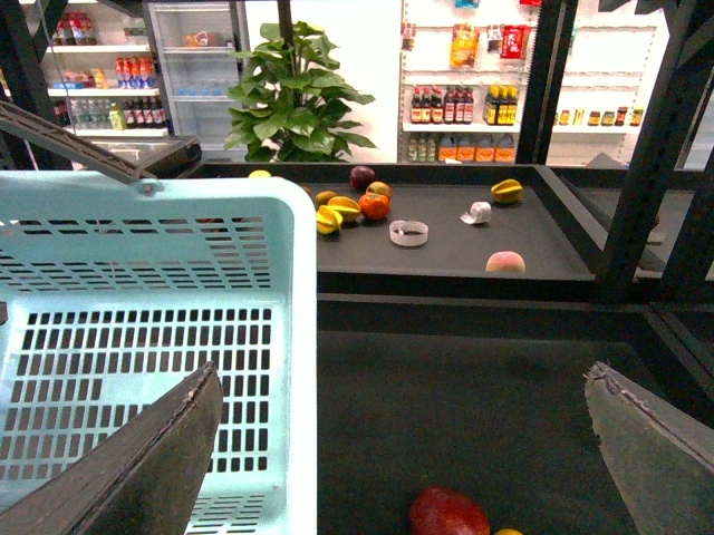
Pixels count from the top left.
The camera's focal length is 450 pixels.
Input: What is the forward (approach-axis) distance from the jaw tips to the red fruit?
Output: 203 mm
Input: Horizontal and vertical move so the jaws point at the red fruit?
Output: 89 mm to the right, 388 mm down
